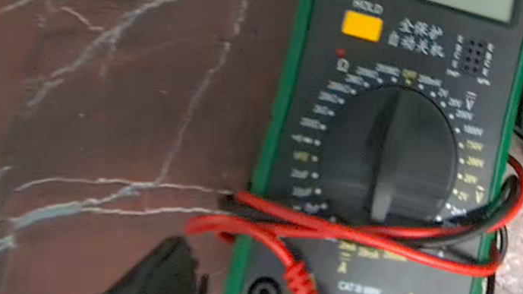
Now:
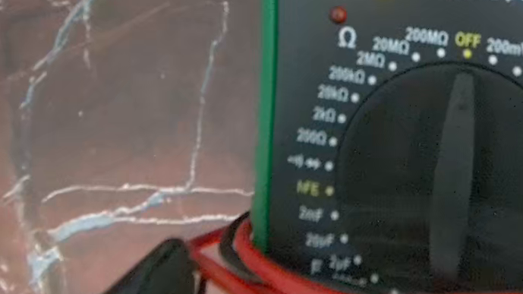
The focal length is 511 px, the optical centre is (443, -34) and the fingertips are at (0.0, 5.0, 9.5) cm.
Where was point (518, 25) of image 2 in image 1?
[436, 69]
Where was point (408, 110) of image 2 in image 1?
[371, 111]
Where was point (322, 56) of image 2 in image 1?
[325, 74]
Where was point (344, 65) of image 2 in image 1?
[338, 81]
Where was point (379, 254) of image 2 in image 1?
[338, 203]
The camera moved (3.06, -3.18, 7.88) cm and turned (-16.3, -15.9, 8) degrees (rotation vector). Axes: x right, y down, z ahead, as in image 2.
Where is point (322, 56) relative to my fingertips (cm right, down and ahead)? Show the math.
Match in image 1: (325, 74)
Lens distortion: small
With the camera's turn undone = (325, 74) rotated by (16.3, 15.9, -8) degrees = (476, -69)
Shift in x = 476 - 322 = 154 px
Pixels from centre = 476 - 443 = 33 px
Depth = (focal length × move right - pixels from centre × move ahead) / shift = (511 × 3.06 - 33 × 7.88) / 154 = (1563.66 - 260.04) / 154 = 1303.62 / 154 = 8.5 cm
Right of the camera = (x - centre x) × depth / focal length = (322 - 443) × 8.5 / 511 = -2.0 cm
Down from the camera = (y - centre y) × depth / focal length = (56 - (-34)) × 8.5 / 511 = 1.5 cm
Offset = (right, down, depth) - fingertips = (-2.0, 1.5, 8.5) - (0.0, 5.0, 9.5) = (-2.0, -3.5, -1.0) cm
Between the fingers? no
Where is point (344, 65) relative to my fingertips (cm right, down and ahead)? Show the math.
Match in image 1: (338, 81)
Lens distortion: small
With the camera's turn undone = (338, 81) rotated by (16.3, 15.9, -8) degrees = (489, -64)
Shift in x = 489 - 344 = 145 px
Pixels from centre = 489 - 443 = 46 px
Depth = (focal length × move right - pixels from centre × move ahead) / shift = (511 × 3.06 - 46 × 7.88) / 145 = (1563.66 - 362.48) / 145 = 1201.18 / 145 = 8.3 cm
Right of the camera = (x - centre x) × depth / focal length = (344 - 443) × 8.3 / 511 = -1.6 cm
Down from the camera = (y - centre y) × depth / focal length = (65 - (-34)) × 8.3 / 511 = 1.6 cm
Offset = (right, down, depth) - fingertips = (-1.6, 1.6, 8.3) - (0.0, 5.0, 9.5) = (-1.6, -3.4, -1.2) cm
Between the fingers? no
